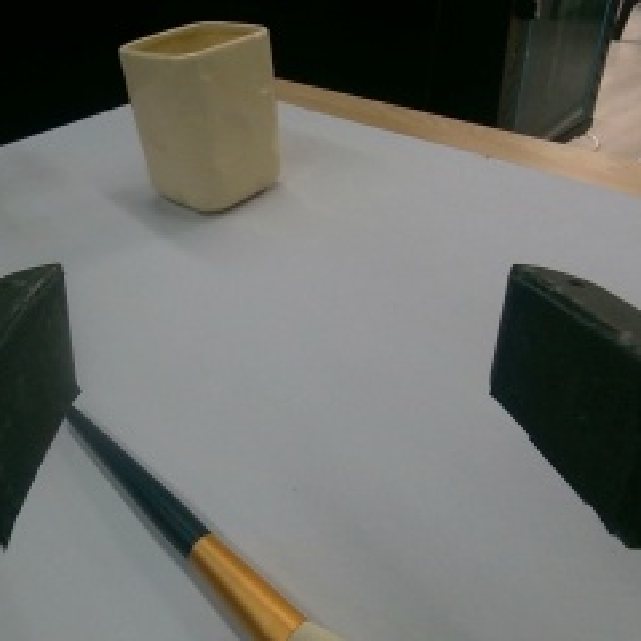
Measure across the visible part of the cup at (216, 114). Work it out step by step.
Physical size ≈ 9.9 cm
Edge pixels: (137, 133), (272, 101)
Apparent size = √((272 − 137)² + (133 − 101)²) = 139 px
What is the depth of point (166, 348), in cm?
30.6
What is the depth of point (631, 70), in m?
2.567
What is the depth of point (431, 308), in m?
0.304
